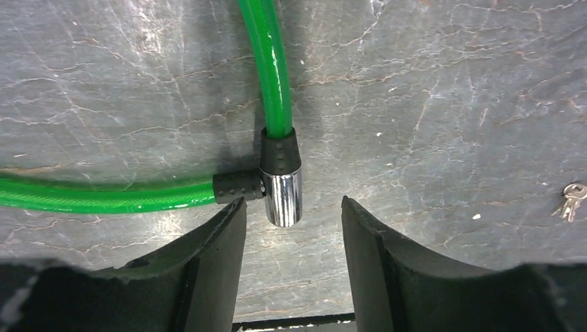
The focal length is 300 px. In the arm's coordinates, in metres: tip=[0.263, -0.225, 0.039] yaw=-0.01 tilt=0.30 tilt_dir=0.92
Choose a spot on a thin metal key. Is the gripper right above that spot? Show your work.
Thin metal key: at (571, 202)
Going straight down, the gripper lands at: (291, 193)
Error right in the picture ≈ 0.244 m
Error up in the picture ≈ -0.070 m
Picture right, in the arm's axes = (cos(yaw), sin(yaw)) = (cos(-0.01), sin(-0.01)) = (1.000, -0.010)
Picture up, in the arm's axes = (-sin(yaw), cos(yaw)) = (0.010, 1.000)
Move = error right × picture right + error up × picture up = 0.244 × (1.000, -0.010) + (-0.070) × (0.010, 1.000) = (0.243, -0.072) m
Target = tip + move = (0.263, -0.225) + (0.243, -0.072) = (0.506, -0.297) m
Distance to move = √(0.243² + (-0.072)²) = 0.253 m
Lined up (within 0.02 m)? 0.253 ≥ 0.02, so no
